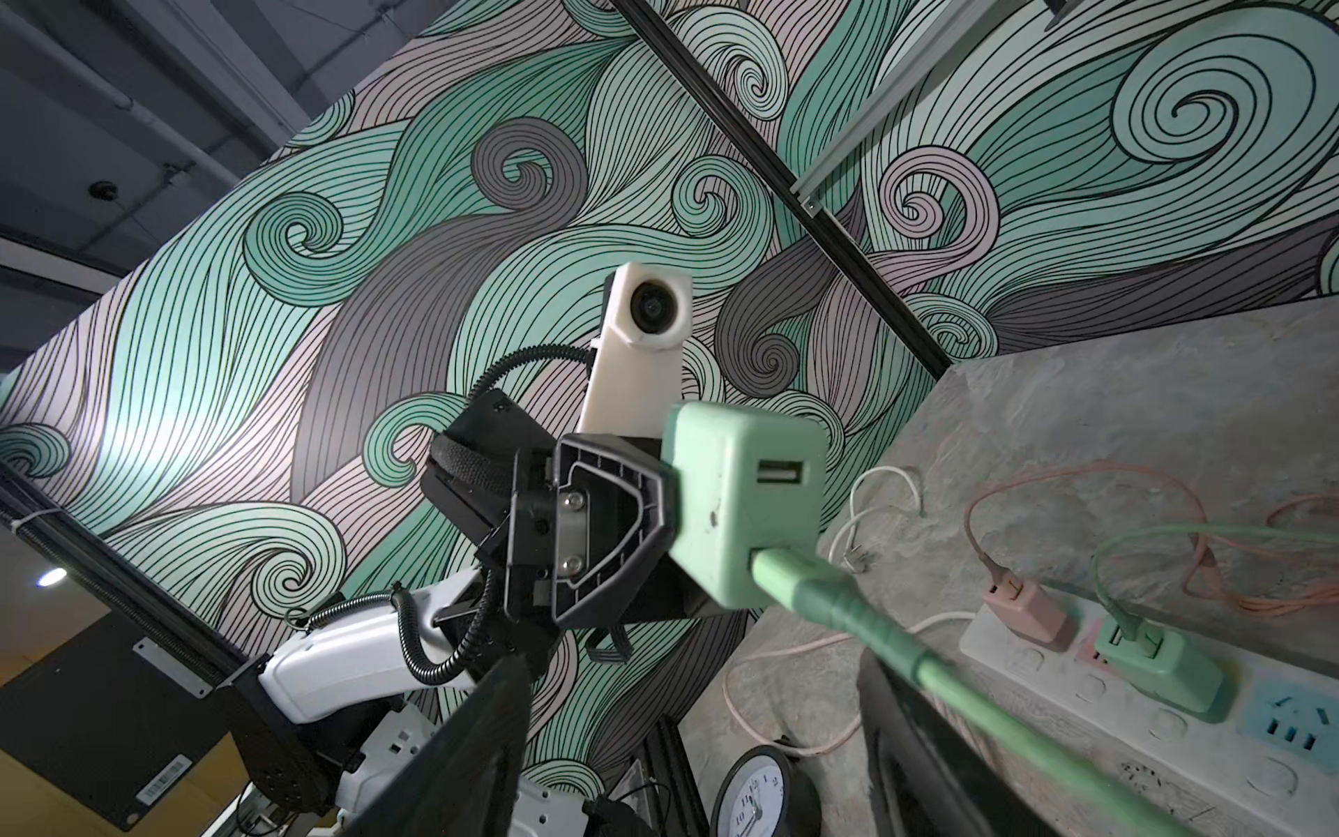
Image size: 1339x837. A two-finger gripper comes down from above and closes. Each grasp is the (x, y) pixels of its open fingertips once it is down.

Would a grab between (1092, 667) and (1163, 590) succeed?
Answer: Yes

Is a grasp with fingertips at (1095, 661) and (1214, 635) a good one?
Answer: Yes

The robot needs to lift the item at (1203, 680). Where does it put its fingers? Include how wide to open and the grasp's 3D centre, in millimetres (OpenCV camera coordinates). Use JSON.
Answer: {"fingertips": [[1134, 688], [1137, 582]], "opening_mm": 65, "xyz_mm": [251, 116, 264]}

